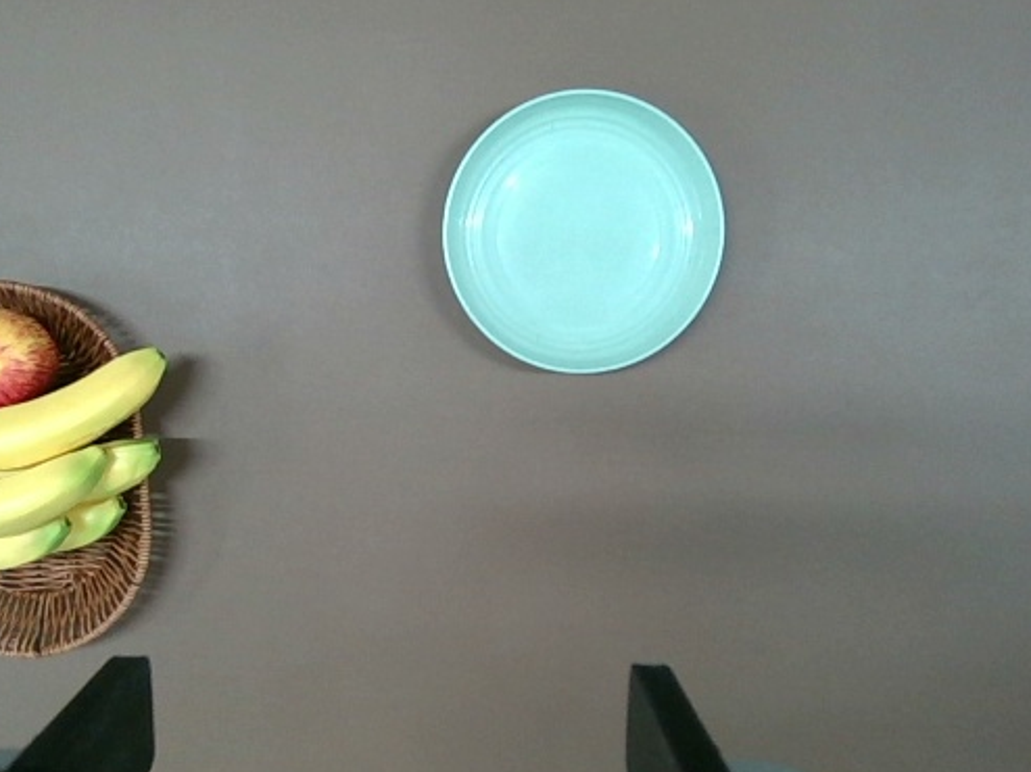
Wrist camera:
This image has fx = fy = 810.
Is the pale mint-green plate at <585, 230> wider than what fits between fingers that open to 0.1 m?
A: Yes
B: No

A

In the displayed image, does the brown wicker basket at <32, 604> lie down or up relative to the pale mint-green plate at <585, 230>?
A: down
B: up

A

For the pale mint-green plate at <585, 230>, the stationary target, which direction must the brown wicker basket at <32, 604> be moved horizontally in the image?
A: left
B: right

B

